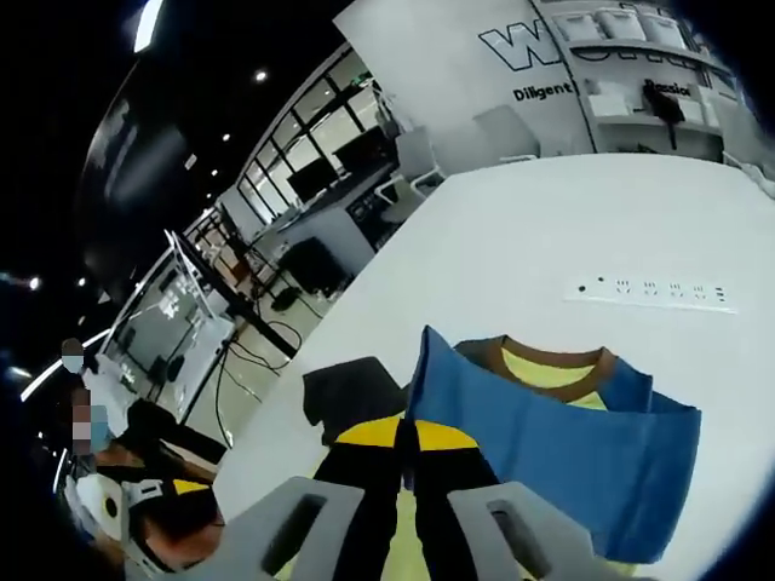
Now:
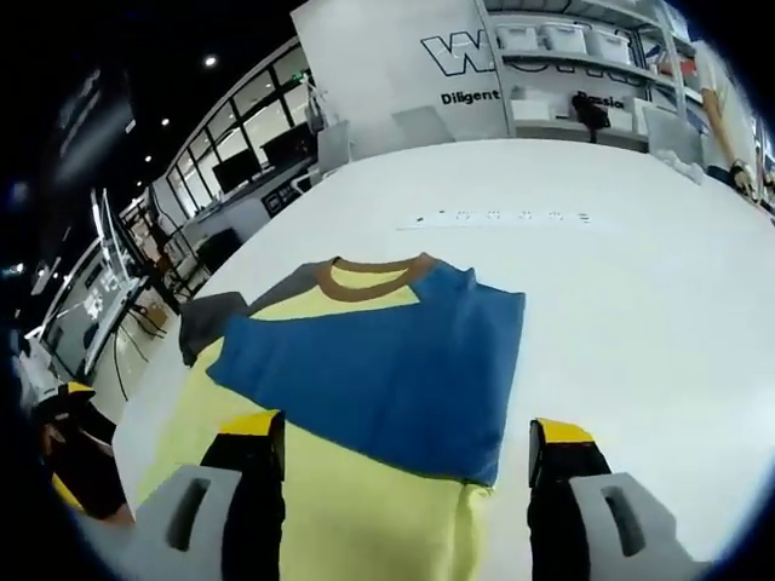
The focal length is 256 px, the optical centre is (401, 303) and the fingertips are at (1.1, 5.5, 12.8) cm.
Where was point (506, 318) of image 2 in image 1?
[687, 437]
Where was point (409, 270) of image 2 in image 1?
[594, 370]
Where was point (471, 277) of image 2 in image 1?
[650, 385]
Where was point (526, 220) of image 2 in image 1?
[678, 299]
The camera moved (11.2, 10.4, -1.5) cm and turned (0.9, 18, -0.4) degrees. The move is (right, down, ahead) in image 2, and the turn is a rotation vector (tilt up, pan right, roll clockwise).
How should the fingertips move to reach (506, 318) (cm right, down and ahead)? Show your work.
Same point in image 1: (687, 437)
Lens distortion: too large to triangulate
Depth by eye ≈ 18.3 cm
Right of the camera ≈ 8.0 cm
Down from the camera ≈ 1.2 cm
Offset = (right, down, depth) − fingertips = (8.0, 1.2, 18.3) − (1.1, 5.5, 12.8) = (6.9, -4.3, 5.5) cm
Would closing now pinch that exact spot? no
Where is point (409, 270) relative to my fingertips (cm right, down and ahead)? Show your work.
Same point in image 1: (594, 370)
Lens distortion: too large to triangulate
Depth by eye ≈ 25.7 cm
Right of the camera = (x − centre x) × depth / focal length = (409 − 401) × 25.7 / 256 = 0.8 cm
Down from the camera = (y − centre y) × depth / focal length = (270 − 303) × 25.7 / 256 = -3.3 cm
Offset = (right, down, depth) − fingertips = (0.8, -3.3, 25.7) − (1.1, 5.5, 12.8) = (-0.3, -8.8, 12.9) cm
Would closing now pinch that exact spot? no
